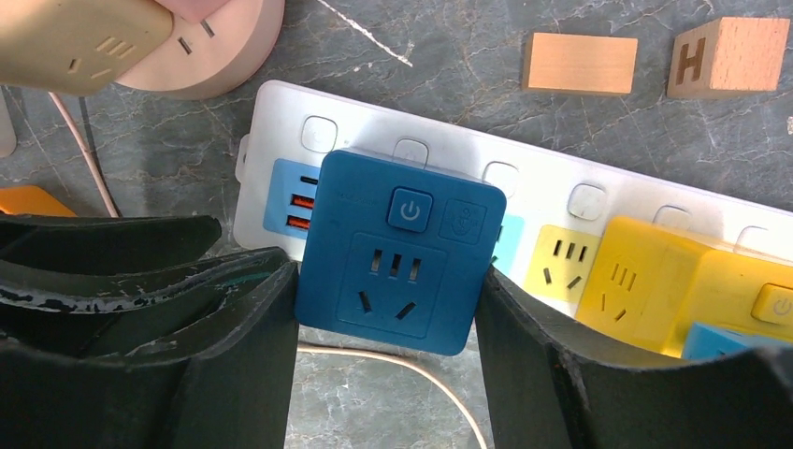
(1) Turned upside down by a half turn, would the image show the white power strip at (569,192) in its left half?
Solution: yes
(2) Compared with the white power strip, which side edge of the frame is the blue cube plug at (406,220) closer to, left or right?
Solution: left
